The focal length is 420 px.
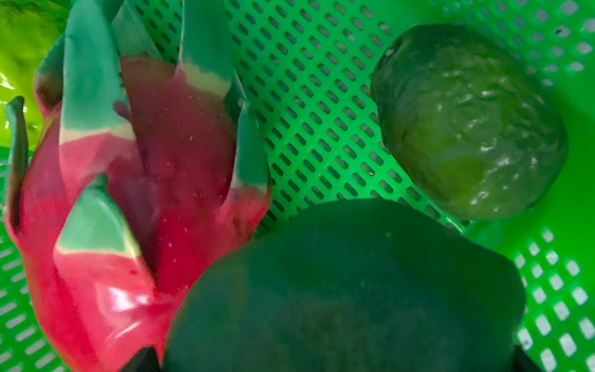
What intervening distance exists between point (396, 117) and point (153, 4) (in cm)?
16.1

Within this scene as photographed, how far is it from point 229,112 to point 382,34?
7.9 centimetres

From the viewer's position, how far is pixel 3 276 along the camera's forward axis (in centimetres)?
21.7

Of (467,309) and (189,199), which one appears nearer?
(467,309)

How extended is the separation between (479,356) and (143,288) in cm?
10.7

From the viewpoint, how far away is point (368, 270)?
0.08 meters

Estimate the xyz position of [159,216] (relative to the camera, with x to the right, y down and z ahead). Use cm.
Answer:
(-4.5, 0.8, 14.8)

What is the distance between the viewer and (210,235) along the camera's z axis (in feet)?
0.53

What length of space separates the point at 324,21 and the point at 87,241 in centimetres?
13.3

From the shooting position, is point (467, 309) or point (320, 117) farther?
point (320, 117)

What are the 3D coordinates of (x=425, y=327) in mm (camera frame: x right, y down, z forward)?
(24, 23, 78)

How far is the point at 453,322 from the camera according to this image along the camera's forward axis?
7.9 cm

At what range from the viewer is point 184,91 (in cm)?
16.8

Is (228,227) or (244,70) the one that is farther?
(244,70)

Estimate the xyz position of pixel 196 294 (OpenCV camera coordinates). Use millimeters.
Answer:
(-21, 21, 95)

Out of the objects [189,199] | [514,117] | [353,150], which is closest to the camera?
[514,117]

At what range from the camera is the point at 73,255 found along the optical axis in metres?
0.14

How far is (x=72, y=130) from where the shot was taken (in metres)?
0.14

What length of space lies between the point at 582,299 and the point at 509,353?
65 millimetres

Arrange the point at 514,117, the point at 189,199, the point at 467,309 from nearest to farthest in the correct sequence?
the point at 467,309, the point at 514,117, the point at 189,199

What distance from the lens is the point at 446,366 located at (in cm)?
7.6

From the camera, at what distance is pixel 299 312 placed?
0.266 ft
